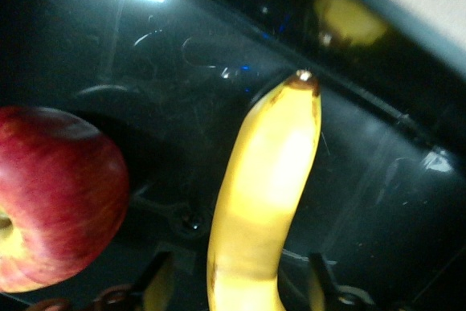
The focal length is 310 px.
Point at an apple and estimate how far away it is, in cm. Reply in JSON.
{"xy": [65, 176], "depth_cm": 10.9}
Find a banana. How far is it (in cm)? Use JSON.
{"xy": [271, 157], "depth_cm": 12.4}
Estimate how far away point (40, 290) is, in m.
0.197
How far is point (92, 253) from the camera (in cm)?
12.1
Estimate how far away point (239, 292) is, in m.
0.141
